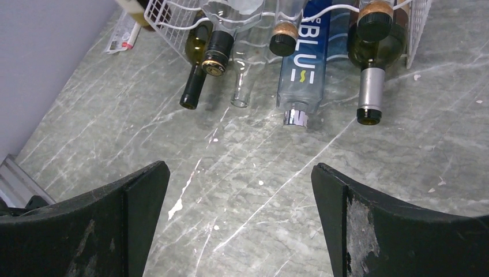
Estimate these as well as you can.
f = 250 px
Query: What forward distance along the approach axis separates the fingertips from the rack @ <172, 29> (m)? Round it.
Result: 0.34 m
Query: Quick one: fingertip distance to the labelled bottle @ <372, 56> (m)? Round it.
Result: 0.27 m
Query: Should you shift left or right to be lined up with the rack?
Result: left
